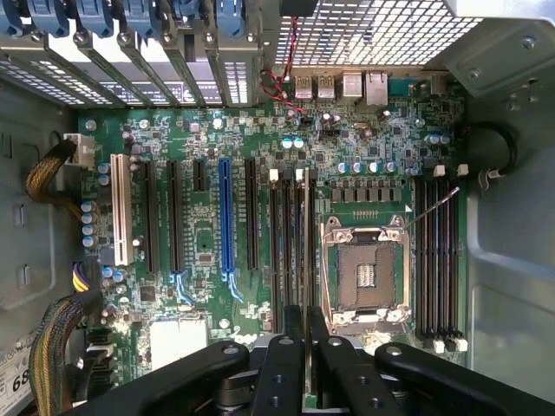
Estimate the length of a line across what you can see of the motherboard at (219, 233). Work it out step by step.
Actual size ≈ 31.5 cm
Edges: (83, 242), (464, 218)
Size in pixels = sqrt((464 - 83)^2 + (242 - 218)^2) = 382 px
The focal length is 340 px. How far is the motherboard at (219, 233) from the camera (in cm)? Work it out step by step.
Depth = focal length * actual size / size in pixels = 340 * 31.5 / 382 = 28.0 cm
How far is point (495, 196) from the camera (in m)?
0.27
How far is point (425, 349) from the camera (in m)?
0.29
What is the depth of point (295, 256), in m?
0.28
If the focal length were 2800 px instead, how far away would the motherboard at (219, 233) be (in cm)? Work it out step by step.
Depth = focal length * actual size / size in pixels = 2800 * 31.5 / 382 = 230.9 cm
